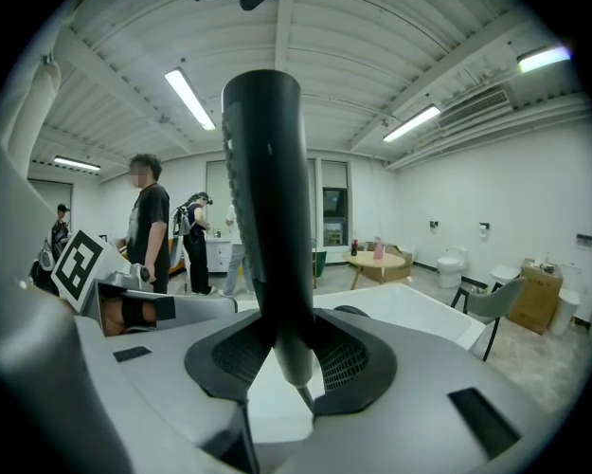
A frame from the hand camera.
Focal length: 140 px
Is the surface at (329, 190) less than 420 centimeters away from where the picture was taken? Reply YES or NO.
YES.

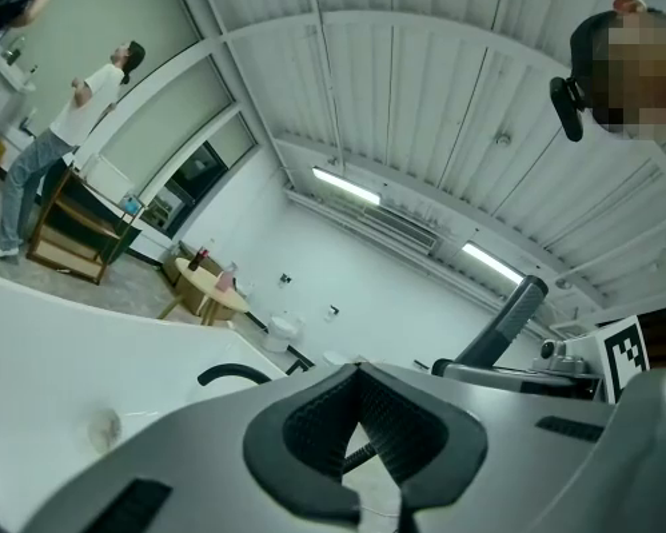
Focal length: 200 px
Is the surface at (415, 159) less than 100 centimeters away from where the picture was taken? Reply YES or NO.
NO.

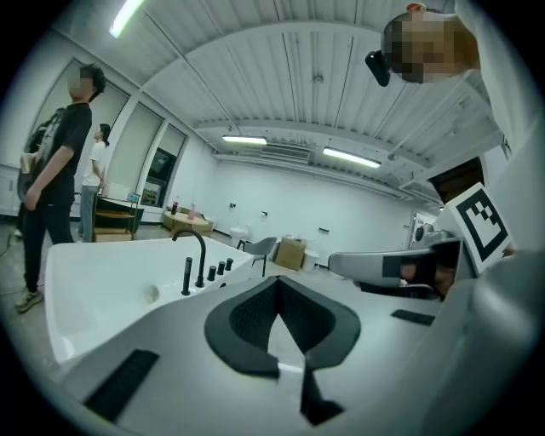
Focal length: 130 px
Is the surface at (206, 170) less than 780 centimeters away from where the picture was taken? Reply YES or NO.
YES.

